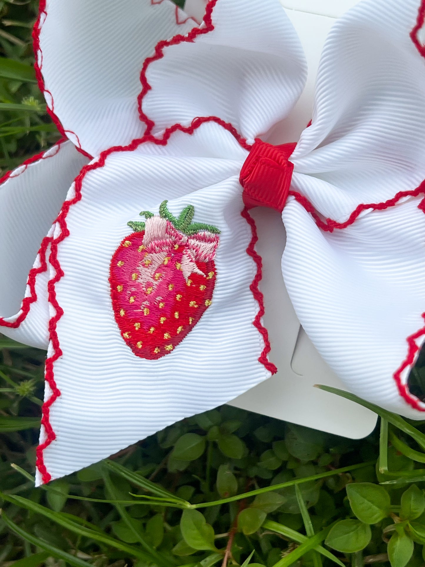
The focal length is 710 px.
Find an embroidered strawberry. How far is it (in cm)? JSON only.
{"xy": [162, 280], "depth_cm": 25.8}
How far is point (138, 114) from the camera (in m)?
0.272
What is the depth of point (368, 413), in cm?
27.6
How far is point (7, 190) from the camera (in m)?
0.271
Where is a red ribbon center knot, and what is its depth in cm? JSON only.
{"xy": [267, 175], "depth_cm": 24.9}
